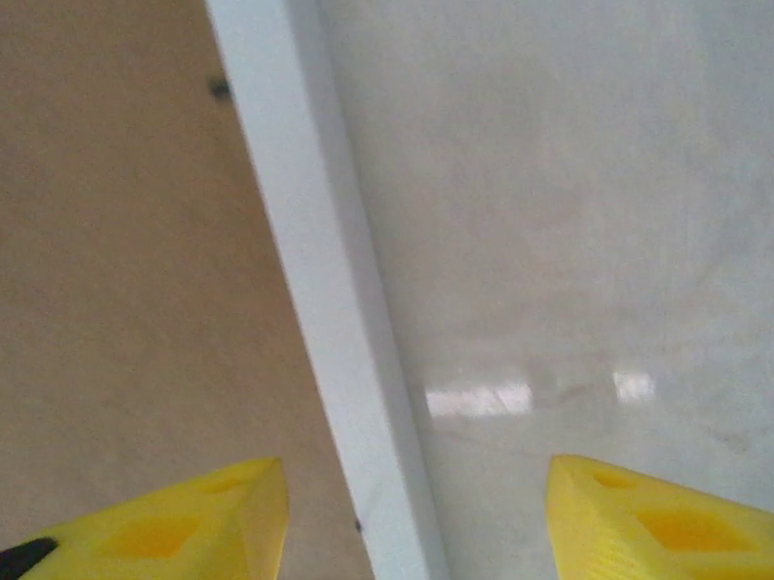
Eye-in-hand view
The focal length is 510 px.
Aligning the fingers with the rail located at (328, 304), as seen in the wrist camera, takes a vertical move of 0.5 cm up.
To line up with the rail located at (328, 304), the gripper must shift left.
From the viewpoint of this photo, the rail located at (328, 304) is 14.5 cm away.
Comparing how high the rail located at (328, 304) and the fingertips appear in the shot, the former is higher.
